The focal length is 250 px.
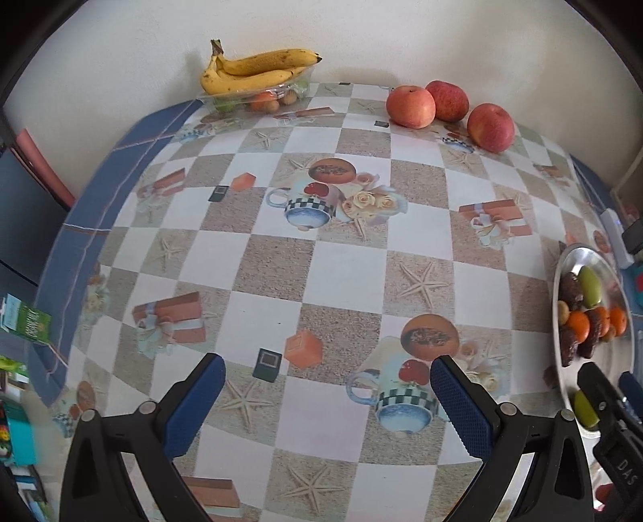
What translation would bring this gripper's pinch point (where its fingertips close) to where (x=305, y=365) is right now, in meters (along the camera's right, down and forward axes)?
(-0.016, 0.030, 0.055)

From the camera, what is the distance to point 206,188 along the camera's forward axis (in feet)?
0.873

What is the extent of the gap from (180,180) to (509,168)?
0.472 metres

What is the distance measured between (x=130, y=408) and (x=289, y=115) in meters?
0.447

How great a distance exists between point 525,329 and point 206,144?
0.479 metres

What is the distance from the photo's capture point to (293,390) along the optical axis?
0.179 m

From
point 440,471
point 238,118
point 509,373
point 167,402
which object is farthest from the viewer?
point 238,118

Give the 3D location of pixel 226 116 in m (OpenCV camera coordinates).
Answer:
(-0.179, -0.300, 0.345)

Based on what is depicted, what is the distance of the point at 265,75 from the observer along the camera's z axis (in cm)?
27.6

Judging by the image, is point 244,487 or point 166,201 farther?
point 166,201

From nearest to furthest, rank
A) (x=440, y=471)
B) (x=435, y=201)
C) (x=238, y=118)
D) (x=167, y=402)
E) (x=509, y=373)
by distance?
(x=167, y=402), (x=440, y=471), (x=509, y=373), (x=435, y=201), (x=238, y=118)

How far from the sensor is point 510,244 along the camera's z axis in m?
0.216

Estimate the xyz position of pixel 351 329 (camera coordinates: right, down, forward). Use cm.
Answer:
(2.1, 3.8, 19.7)

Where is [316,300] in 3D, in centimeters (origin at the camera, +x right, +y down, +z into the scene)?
(-0.8, 1.5, 20.7)

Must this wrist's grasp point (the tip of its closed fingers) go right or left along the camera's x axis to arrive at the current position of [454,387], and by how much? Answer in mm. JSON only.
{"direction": "right", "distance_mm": 51}

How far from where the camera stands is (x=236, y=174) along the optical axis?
0.886 ft

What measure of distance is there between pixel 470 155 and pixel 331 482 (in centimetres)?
40.4

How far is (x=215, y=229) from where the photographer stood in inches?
9.55

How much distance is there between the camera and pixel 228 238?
9.34 inches

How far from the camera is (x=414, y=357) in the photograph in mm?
184

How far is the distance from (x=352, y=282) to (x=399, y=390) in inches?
3.85

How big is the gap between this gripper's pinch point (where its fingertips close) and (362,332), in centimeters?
7.2

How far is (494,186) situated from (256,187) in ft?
0.960

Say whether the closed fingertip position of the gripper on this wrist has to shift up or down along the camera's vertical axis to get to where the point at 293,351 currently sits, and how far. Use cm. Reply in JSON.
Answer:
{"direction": "down", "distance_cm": 2.0}

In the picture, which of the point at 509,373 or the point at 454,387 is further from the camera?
the point at 509,373

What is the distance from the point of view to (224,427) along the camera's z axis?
16.8 cm

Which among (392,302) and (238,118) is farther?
(238,118)
